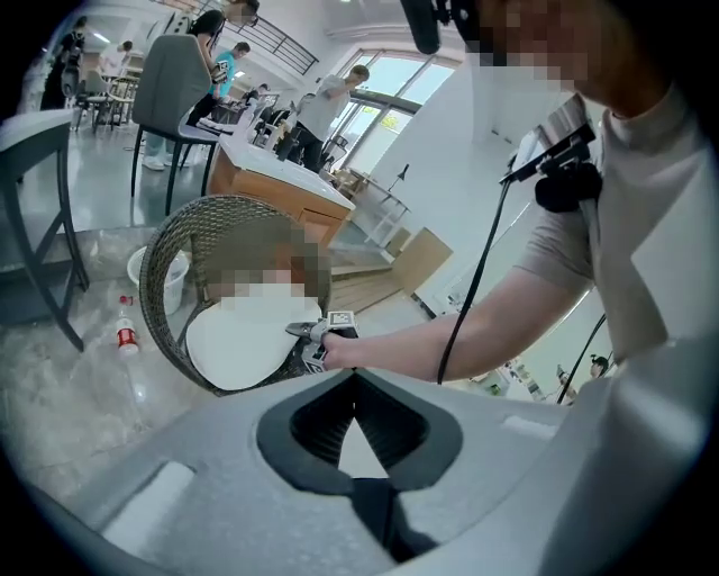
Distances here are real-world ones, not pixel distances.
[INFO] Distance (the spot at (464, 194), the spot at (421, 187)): 66.5 cm
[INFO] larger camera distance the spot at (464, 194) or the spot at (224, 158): the spot at (464, 194)
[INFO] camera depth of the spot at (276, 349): 41.5 cm
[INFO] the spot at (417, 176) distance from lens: 236.7 cm
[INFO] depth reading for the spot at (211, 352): 32.9 cm
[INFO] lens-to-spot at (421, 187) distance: 236.9 cm
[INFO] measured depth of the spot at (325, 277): 63.2 cm
